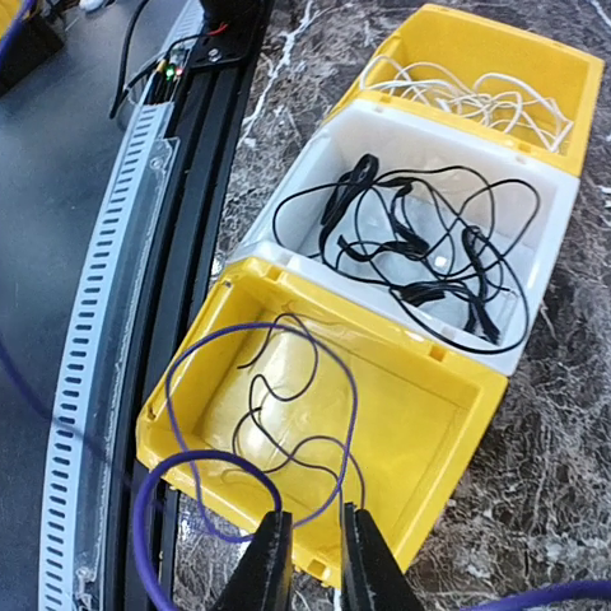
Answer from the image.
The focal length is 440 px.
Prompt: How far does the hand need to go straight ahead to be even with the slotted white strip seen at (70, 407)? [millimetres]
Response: 174

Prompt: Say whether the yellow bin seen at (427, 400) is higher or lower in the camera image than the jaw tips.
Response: higher

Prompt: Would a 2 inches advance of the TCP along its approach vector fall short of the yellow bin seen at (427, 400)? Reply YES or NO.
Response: YES

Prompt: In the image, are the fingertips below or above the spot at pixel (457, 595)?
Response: above

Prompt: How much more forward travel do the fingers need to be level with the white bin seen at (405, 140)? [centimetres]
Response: 20

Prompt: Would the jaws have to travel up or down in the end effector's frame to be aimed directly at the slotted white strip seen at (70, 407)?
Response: down

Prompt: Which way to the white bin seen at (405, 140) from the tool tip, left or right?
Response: right

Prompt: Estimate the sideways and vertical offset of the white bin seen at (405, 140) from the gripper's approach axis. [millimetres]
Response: 53 to the right, 71 up

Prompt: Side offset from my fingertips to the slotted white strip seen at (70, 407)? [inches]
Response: 8 to the left

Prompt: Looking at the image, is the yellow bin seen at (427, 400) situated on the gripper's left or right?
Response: right

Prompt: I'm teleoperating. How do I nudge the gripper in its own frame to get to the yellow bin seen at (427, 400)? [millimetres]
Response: 67 to the right, 74 down, 144 forward

